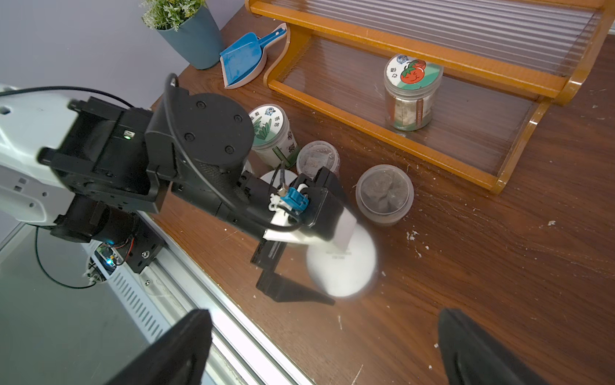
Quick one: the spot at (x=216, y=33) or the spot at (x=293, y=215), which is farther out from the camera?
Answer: the spot at (x=216, y=33)
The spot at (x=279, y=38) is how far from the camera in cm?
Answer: 58.1 cm
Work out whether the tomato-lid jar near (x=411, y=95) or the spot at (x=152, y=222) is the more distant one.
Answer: the spot at (x=152, y=222)
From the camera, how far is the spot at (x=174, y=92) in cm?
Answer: 17.6 cm
